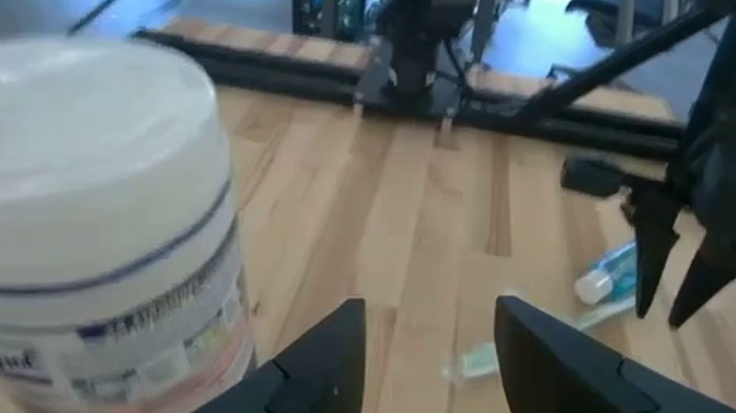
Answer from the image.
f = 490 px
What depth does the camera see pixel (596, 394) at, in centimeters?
around 6.3 centimeters
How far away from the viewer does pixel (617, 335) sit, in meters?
around 0.362 meters
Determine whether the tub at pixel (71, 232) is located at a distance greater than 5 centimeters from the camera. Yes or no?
yes
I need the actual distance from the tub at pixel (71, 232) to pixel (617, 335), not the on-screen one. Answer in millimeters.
around 366 millimeters
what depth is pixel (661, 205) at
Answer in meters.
around 0.293 meters
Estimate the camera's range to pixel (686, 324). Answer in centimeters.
around 37.4 centimeters
